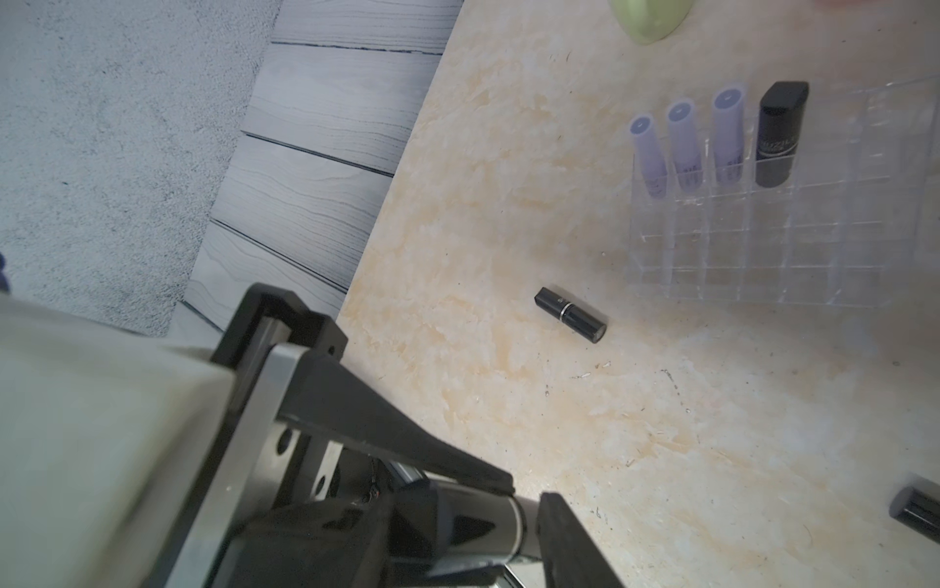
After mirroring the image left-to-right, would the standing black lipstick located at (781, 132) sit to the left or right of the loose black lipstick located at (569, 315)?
left
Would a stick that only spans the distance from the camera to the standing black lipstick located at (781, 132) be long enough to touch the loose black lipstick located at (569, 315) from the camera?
no
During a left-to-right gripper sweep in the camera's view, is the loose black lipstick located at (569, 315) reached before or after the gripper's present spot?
after
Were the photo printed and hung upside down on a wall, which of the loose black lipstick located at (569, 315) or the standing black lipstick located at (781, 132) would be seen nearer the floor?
the standing black lipstick
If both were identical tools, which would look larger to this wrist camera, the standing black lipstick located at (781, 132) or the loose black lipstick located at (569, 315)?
the standing black lipstick
